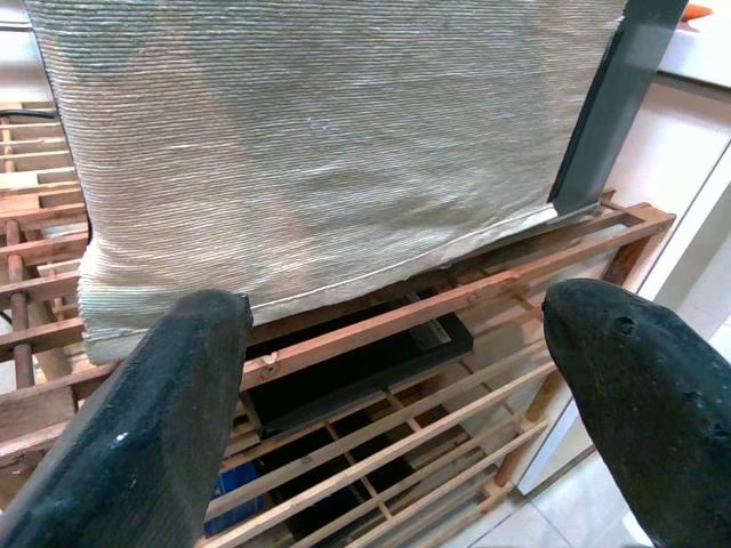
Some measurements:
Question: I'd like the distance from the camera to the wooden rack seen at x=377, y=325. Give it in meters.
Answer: It's about 0.29 meters away.

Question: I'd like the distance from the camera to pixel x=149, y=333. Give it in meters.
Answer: It's about 0.07 meters away.

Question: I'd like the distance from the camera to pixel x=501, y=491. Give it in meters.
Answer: It's about 0.79 meters away.

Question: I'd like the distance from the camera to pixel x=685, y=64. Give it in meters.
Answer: It's about 0.44 meters away.

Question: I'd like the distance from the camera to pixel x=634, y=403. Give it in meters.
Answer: It's about 0.07 meters away.

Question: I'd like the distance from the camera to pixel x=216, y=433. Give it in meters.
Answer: It's about 0.08 meters away.

